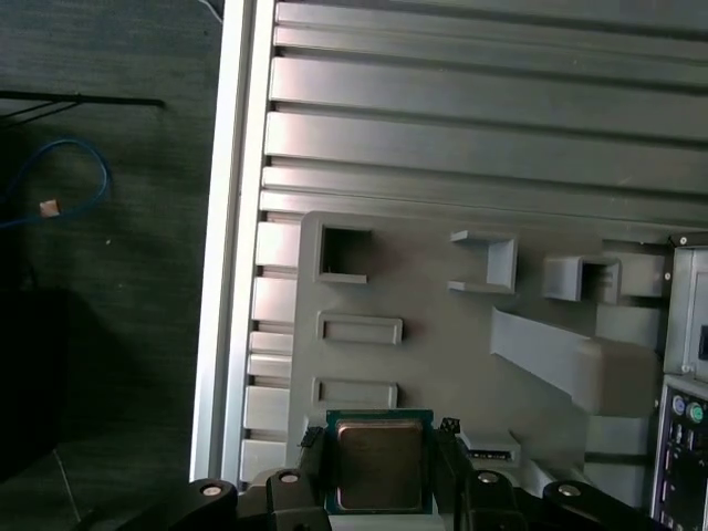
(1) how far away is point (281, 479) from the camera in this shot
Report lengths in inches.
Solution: Roughly 4.3 in from the viewpoint.
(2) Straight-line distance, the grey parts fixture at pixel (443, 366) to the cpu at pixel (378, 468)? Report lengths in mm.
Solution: ~175 mm
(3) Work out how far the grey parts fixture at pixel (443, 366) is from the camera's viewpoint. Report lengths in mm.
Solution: The grey parts fixture at pixel (443, 366) sits about 315 mm away.
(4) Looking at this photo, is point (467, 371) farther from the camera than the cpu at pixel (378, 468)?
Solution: Yes.
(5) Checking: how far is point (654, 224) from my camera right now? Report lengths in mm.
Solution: About 323 mm from the camera.
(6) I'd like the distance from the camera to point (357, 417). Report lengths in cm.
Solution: 15.2 cm, roughly.
